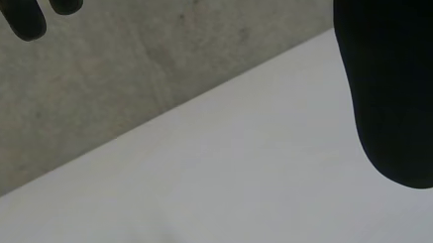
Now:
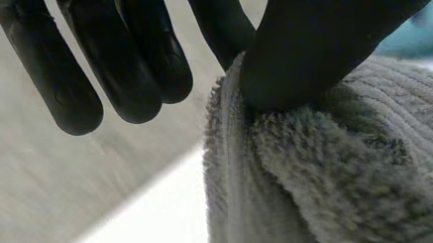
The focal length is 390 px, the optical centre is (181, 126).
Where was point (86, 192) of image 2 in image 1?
[126, 97]
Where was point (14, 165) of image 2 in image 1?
[66, 56]
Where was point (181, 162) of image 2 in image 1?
[218, 88]
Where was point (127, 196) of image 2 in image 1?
[162, 110]
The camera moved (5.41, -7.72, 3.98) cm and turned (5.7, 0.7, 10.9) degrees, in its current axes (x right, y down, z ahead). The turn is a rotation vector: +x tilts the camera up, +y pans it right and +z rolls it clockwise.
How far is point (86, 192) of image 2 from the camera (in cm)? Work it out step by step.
Match in image 1: (126, 97)
Lens distortion: small
Corrected for the turn = (126, 97) rotated by (-5.7, -0.7, -10.9) degrees = (120, 147)
Shift in y = 147 - 192 = -45 px
Pixels from centre = 147 - 126 = 21 px
Depth = (focal length * move down - pixels from centre * move ahead) / shift = (390 * (-7.72) - 21 * 3.98) / (-45) = (-3010.8 - 83.58) / (-45) = -3094.38 / (-45) = 68.8 cm
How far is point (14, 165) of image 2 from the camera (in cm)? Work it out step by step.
Match in image 1: (66, 56)
Lens distortion: small
Corrected for the turn = (66, 56) rotated by (-5.7, -0.7, -10.9) degrees = (55, 118)
Shift in y = 118 - 165 = -47 px
Pixels from centre = 118 - 126 = -8 px
Depth = (focal length * move down - pixels from centre * move ahead) / shift = (390 * (-7.72) - (-8) * 3.98) / (-47) = (-3010.8 - (-31.84)) / (-47) = -2978.96 / (-47) = 63.4 cm
